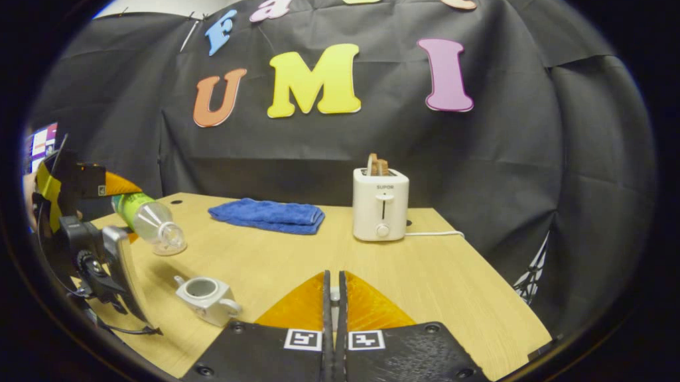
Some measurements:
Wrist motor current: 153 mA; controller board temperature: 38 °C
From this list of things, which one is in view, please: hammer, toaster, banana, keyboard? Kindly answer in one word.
Toaster
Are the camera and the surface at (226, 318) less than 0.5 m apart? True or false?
true
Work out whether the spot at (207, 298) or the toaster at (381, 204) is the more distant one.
the toaster
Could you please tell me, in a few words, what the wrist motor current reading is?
153 mA
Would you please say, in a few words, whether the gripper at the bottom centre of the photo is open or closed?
Closed, or very nearly
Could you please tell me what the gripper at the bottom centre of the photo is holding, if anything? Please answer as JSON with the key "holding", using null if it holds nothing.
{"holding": null}
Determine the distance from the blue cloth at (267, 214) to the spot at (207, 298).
0.427 m
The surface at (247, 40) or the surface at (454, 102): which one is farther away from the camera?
the surface at (247, 40)
